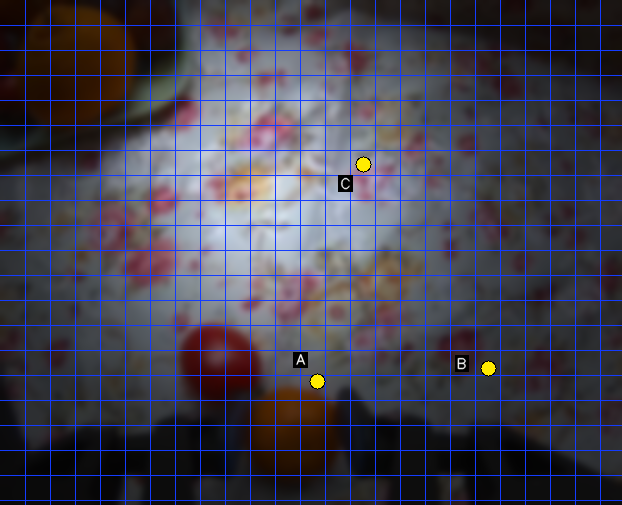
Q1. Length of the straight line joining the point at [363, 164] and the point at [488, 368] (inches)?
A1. 4.8 inches

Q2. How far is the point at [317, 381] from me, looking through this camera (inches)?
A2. 7.1 inches

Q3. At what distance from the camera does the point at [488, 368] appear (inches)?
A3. 7.4 inches

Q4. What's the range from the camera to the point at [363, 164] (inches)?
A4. 8.4 inches

